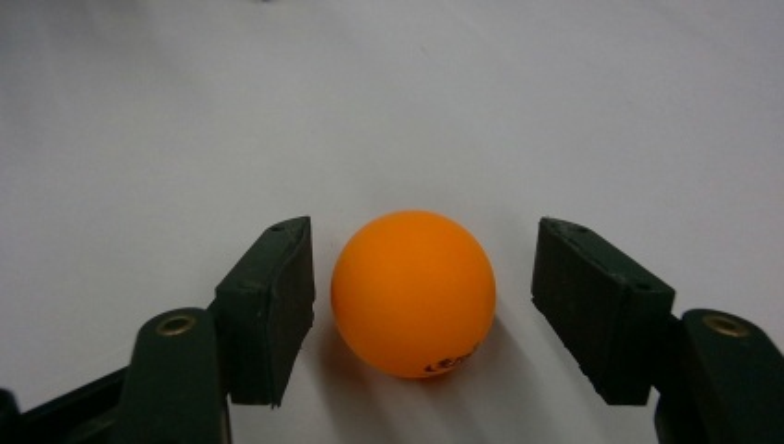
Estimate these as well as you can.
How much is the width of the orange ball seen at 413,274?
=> Roughly 3.6 cm.
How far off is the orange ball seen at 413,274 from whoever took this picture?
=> Its depth is about 8.4 cm.
